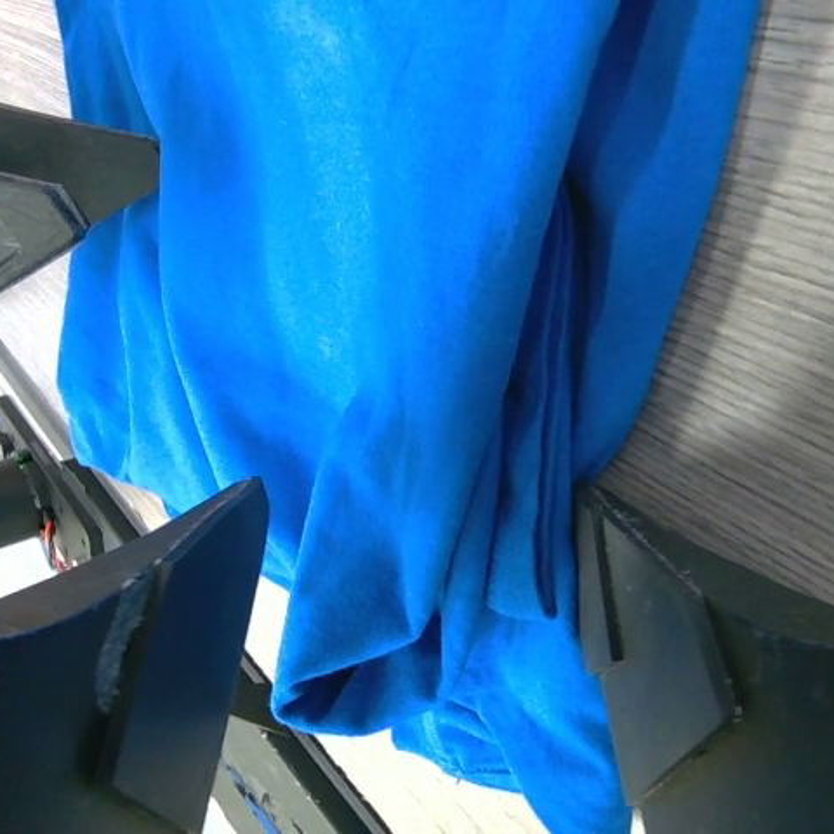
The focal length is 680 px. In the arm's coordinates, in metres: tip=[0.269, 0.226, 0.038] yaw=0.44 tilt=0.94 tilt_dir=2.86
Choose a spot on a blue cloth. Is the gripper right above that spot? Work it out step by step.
Blue cloth: pixel (270, 322)
Going straight down, the gripper lands at: (415, 498)
Offset right in the picture ~ -0.067 m
Offset up in the picture ~ 0.029 m
Picture right, in the arm's axes = (cos(yaw), sin(yaw)) = (cos(0.44), sin(0.44)) = (0.905, 0.426)
Picture up, in the arm's axes = (-sin(yaw), cos(yaw)) = (-0.426, 0.905)
Move = offset right * picture right + offset up * picture up = -0.067 * (0.905, 0.426) + 0.029 * (-0.426, 0.905) = (-0.073, -0.002) m
Goal = tip + move = (0.269, 0.226) + (-0.073, -0.002) = (0.196, 0.224) m
Distance to move = sqrt((-0.073)**2 + (-0.002)**2) = 0.073 m
Lined up (within 0.02 m)? 0.073 >= 0.02, so no
